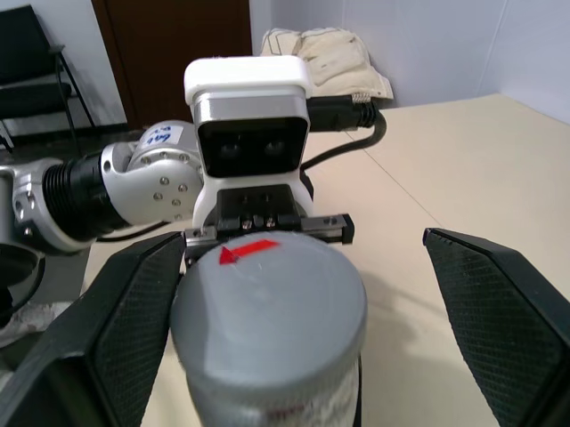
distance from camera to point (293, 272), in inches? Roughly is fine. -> approximately 4 inches
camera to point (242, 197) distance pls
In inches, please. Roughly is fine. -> approximately 6 inches
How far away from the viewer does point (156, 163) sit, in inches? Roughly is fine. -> approximately 8 inches
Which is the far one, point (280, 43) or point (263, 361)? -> point (280, 43)
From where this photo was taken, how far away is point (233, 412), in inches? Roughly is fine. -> approximately 3 inches
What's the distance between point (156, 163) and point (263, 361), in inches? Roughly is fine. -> approximately 7 inches
